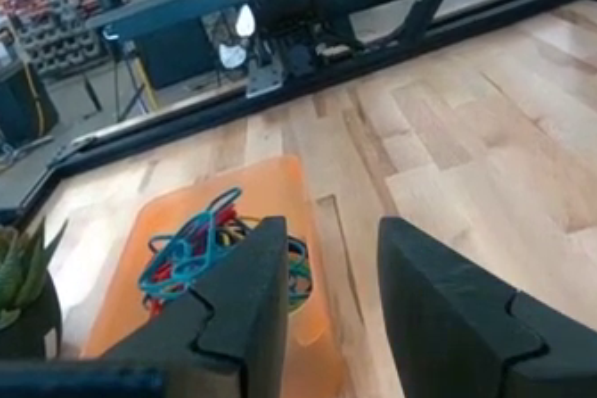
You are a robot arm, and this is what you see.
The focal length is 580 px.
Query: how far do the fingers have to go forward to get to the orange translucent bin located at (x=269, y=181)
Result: around 26.7 centimeters
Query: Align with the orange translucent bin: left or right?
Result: left
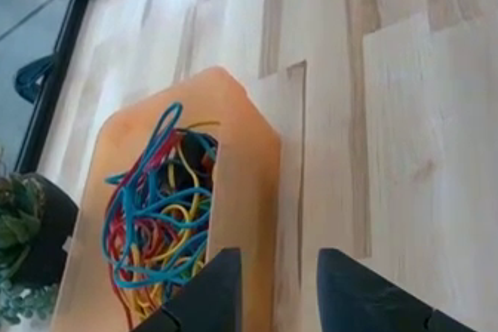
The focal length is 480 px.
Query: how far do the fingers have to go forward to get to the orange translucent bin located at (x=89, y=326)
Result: around 16.7 centimeters
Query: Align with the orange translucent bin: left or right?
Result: left
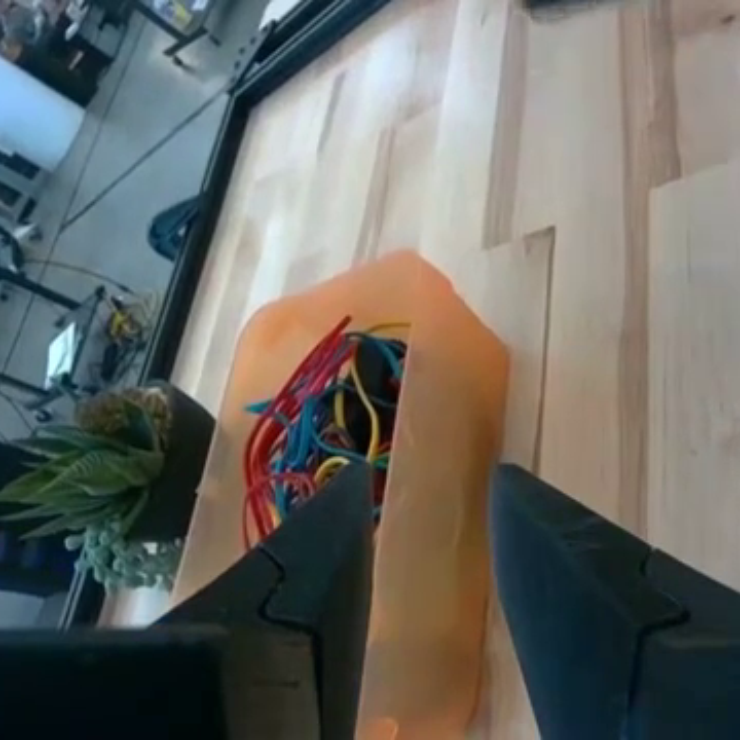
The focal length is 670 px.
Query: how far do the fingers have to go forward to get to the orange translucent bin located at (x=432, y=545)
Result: around 10.5 centimeters
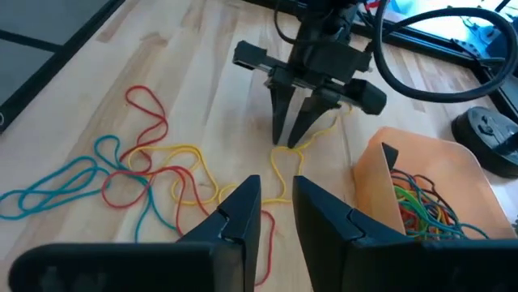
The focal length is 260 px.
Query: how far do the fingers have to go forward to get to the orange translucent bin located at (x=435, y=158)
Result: around 20.4 centimeters
